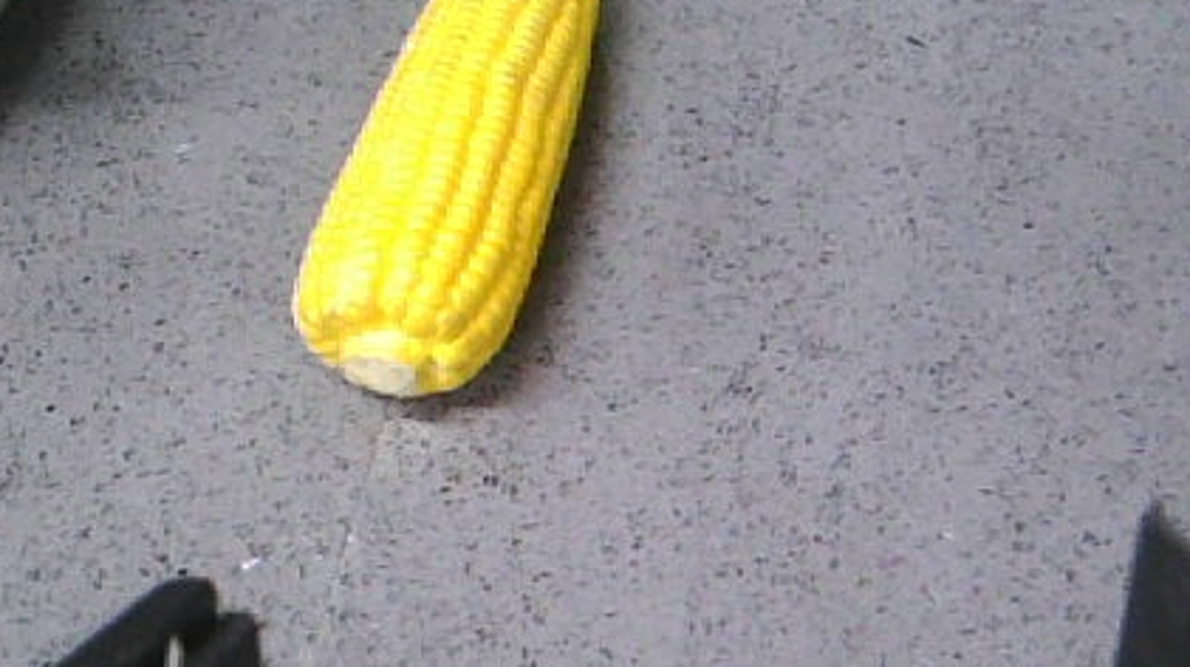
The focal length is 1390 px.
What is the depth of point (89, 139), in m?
0.394
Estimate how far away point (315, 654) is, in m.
0.300
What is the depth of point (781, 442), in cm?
32.9
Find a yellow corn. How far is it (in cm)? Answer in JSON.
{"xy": [419, 261], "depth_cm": 30.8}
